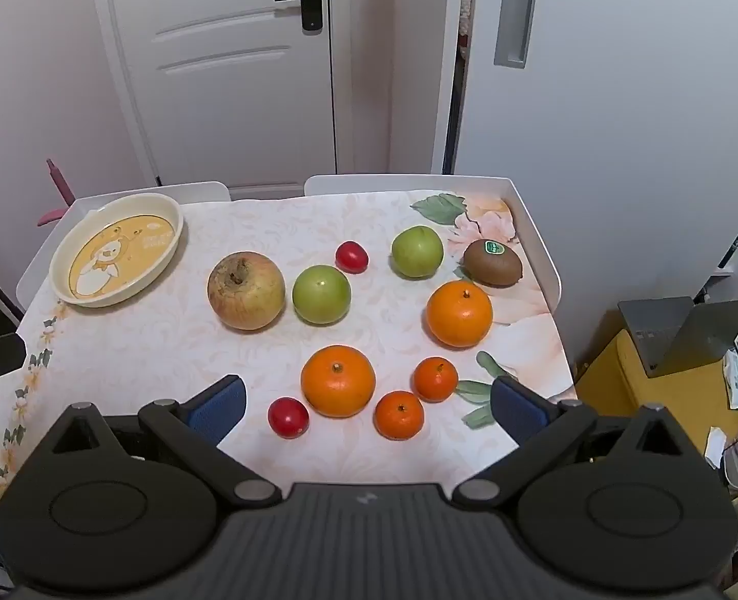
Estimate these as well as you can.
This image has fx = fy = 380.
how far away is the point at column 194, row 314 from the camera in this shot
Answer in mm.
364 mm
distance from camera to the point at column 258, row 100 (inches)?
45.6 in
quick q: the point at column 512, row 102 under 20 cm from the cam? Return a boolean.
false
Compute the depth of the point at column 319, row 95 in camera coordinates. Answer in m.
1.159 m
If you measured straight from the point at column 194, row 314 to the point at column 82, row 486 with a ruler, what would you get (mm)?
343 mm
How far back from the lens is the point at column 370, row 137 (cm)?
129.7 cm
